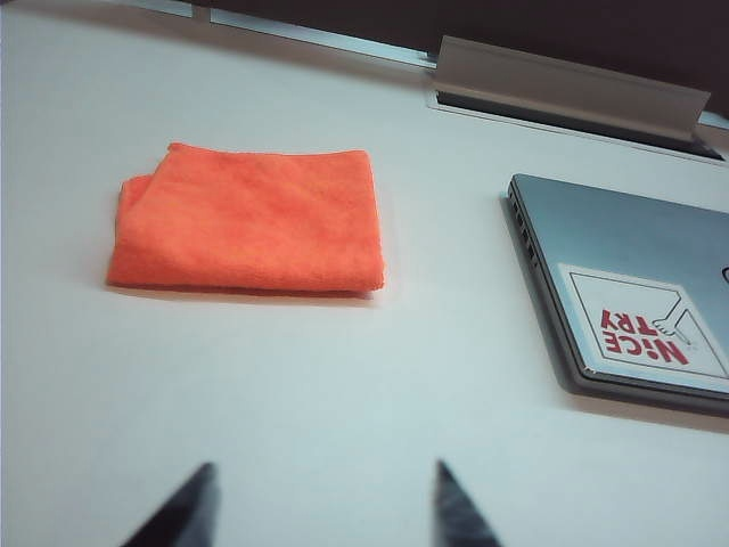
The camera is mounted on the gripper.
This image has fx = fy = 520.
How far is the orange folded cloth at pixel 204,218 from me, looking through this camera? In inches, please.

Approx. 12.8 inches

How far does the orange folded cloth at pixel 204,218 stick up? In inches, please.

Approx. 1.0 inches

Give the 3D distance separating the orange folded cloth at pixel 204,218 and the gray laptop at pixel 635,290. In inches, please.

Approx. 11.2 inches

